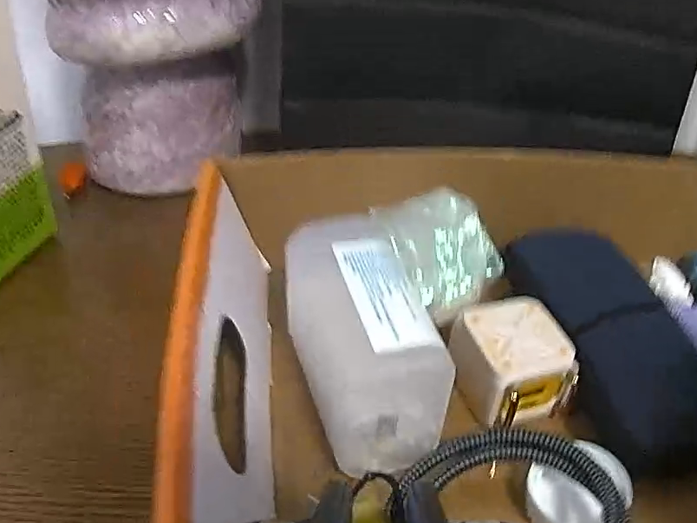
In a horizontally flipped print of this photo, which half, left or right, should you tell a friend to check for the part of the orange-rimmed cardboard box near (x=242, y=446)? right
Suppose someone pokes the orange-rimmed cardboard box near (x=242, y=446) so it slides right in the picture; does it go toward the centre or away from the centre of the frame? toward the centre
